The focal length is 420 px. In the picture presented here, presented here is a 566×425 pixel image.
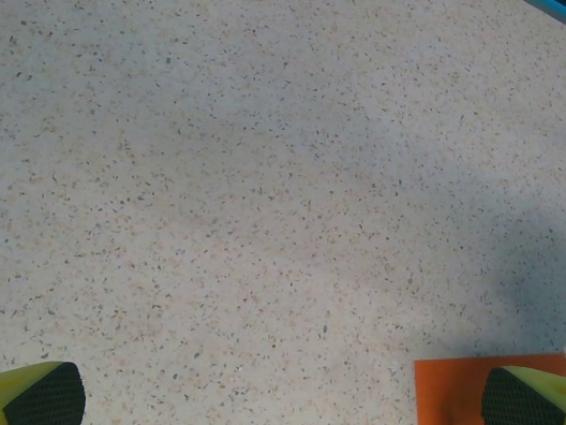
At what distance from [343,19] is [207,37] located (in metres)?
0.129

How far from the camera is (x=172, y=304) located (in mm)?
277

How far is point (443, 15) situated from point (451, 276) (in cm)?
26.2

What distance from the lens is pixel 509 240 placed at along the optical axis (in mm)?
384

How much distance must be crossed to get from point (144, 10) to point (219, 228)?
0.178 metres

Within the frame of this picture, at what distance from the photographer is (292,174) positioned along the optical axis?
32.9cm

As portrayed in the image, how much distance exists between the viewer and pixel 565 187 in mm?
424

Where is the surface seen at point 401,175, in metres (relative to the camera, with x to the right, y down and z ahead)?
(0.102, -0.032, 0.362)

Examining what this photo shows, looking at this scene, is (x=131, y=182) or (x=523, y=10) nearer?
(x=131, y=182)

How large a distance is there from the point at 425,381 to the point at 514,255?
15.1cm

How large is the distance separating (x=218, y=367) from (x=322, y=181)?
0.160 m

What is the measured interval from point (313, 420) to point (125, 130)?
0.244 metres

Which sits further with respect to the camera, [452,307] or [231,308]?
[452,307]

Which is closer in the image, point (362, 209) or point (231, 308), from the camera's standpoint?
point (231, 308)

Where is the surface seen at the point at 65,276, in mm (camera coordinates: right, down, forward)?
(-138, 41, 260)

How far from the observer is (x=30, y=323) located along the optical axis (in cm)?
24.7

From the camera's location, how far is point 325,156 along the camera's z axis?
1.123ft

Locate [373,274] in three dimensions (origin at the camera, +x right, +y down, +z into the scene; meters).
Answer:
(0.072, 0.049, 0.331)

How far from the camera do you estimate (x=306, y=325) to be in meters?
0.303

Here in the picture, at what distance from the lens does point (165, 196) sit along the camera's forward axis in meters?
0.293

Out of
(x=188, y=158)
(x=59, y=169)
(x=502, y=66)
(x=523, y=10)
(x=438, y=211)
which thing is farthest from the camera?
(x=523, y=10)

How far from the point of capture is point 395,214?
351 millimetres

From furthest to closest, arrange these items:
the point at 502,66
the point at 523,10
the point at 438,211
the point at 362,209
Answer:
the point at 523,10, the point at 502,66, the point at 438,211, the point at 362,209
